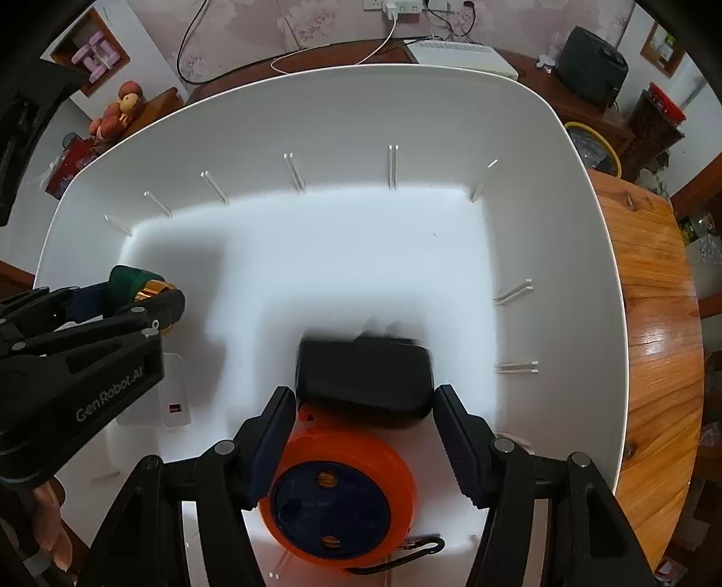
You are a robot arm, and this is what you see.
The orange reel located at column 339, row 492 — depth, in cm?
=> 9.9 centimeters
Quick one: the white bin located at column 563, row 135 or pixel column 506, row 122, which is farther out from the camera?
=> pixel column 506, row 122
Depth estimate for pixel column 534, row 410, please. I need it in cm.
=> 10.1 centimeters
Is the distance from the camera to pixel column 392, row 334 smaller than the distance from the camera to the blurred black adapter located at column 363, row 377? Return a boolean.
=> false
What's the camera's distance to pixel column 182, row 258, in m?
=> 0.163 meters
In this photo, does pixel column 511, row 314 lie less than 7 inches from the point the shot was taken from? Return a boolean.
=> true
